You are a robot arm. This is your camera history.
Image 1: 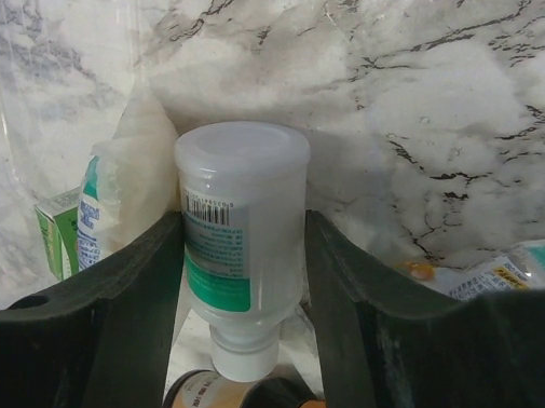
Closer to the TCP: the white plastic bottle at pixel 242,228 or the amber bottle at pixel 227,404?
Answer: white plastic bottle
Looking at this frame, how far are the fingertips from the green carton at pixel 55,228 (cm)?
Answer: 8.0
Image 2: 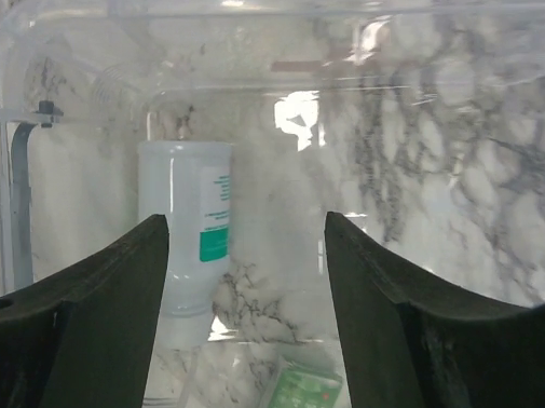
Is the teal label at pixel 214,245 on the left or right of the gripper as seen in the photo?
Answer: left
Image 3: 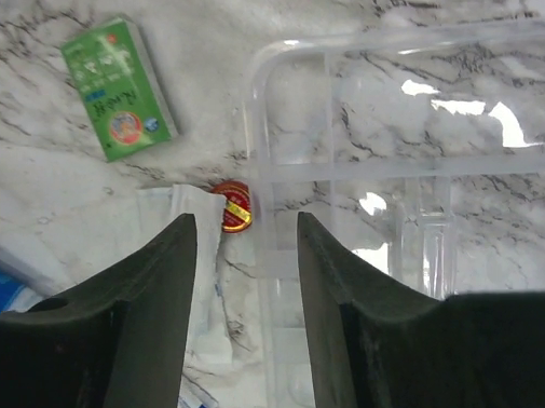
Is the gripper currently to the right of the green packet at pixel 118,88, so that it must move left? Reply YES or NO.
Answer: YES
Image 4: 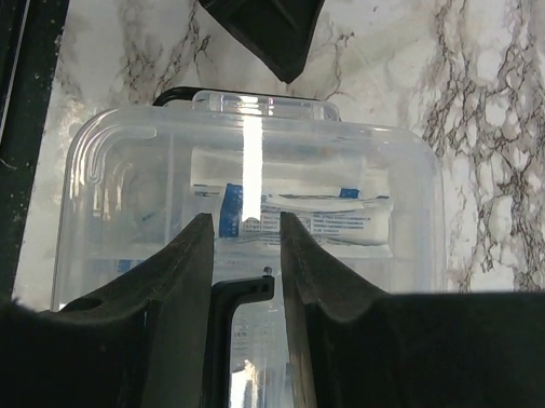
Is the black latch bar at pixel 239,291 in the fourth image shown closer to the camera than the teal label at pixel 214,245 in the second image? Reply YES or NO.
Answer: YES
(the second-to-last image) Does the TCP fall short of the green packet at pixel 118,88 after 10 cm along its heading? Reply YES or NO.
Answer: NO
